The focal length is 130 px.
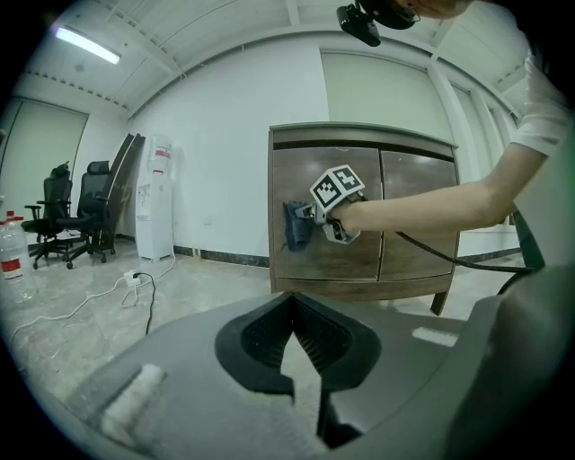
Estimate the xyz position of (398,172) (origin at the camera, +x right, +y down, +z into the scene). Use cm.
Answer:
(36.7, -18.5, 35.8)

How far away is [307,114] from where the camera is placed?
891 mm

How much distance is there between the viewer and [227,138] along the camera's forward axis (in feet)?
3.326

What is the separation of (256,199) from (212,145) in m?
0.705

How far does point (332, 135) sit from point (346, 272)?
1.519 feet

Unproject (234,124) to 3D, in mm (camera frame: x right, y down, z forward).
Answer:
(-477, -927, 992)

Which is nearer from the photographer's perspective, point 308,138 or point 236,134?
point 308,138

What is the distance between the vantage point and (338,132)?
382mm

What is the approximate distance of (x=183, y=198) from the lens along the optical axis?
114.6cm

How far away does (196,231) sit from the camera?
114.8cm

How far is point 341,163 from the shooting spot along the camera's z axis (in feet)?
1.291

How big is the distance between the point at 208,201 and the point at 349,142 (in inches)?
45.46

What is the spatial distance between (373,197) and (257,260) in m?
0.918

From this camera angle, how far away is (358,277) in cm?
41.3

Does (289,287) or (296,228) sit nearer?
(296,228)

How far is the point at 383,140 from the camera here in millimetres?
355

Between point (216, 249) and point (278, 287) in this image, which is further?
point (216, 249)

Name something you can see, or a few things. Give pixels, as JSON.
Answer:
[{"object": "white water dispenser", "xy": [157, 198]}]
